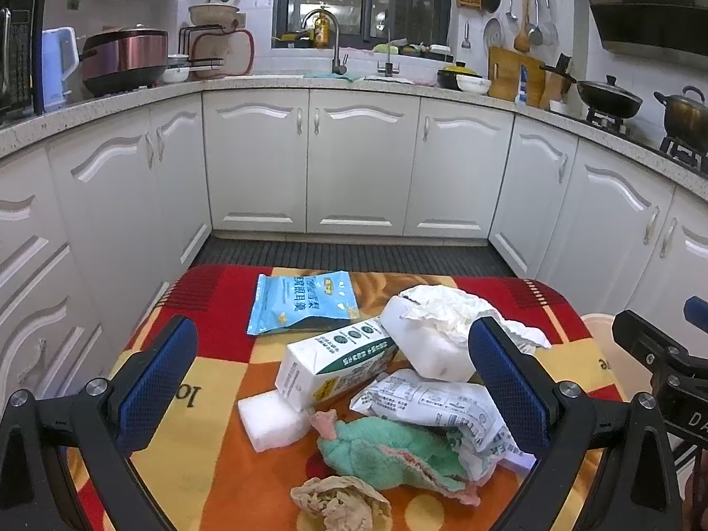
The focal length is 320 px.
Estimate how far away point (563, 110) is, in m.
1.193
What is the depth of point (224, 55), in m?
1.563
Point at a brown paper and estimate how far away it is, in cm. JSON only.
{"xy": [347, 503], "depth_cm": 14.5}
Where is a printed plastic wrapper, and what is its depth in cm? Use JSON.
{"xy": [403, 397], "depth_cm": 21.4}
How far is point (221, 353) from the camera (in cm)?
31.0
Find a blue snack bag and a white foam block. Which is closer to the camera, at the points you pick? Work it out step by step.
Blue snack bag: at (324, 302), depth: about 34.9 cm
White foam block: at (272, 422), depth: about 21.5 cm
Depths: 21.5 < 34.9
Closer: white foam block
